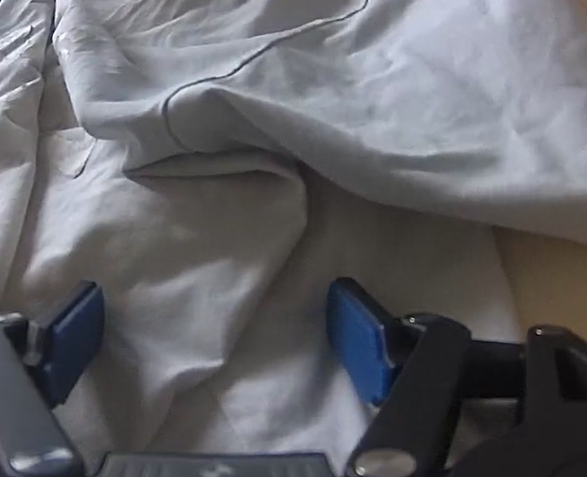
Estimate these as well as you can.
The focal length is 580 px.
**Question:** Find the depth of pixel (271, 291). In cm, please. Digits only.
**Answer:** 14.8

**Question:** Work out how far pixel (564, 10) is from pixel (265, 119). In cm, please. Digits only.
**Answer:** 10.4

**Question:** Tell me the distance from the viewpoint to pixel (235, 109). In cm, please. Digits only.
**Answer:** 16.0

